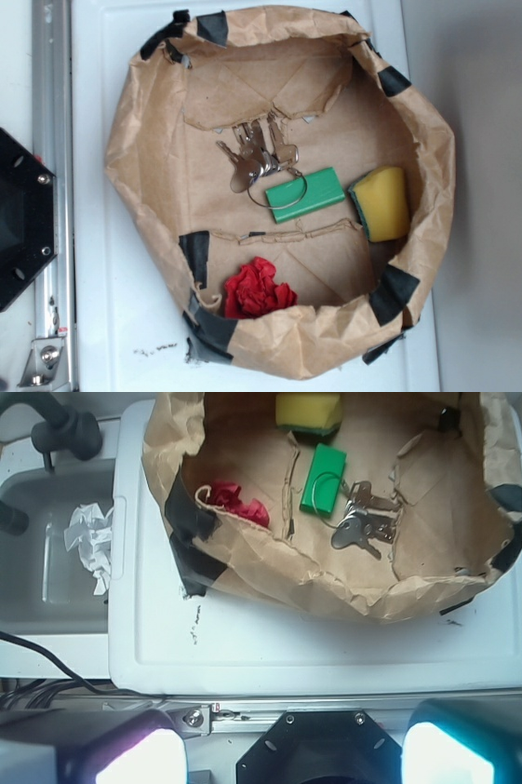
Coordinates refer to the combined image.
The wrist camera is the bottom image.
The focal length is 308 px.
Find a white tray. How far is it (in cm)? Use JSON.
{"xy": [279, 643], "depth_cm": 28.4}
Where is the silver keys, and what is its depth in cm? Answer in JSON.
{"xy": [358, 522], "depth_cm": 28.5}
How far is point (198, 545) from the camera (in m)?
0.189
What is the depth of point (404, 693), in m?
0.278
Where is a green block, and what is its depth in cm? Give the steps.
Pixel: (323, 480)
Opposite edges: (315, 513), (333, 448)
Span in pixels = sqrt((333 - 315)^2 + (513 - 448)^2) = 67 px
Physical span: about 6.4 cm
Depth = focal length * physical span / span in pixels = 308 * 6.4 / 67 = 29.4 cm
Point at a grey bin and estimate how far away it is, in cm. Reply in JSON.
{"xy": [55, 552], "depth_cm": 33.5}
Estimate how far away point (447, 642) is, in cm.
27.9
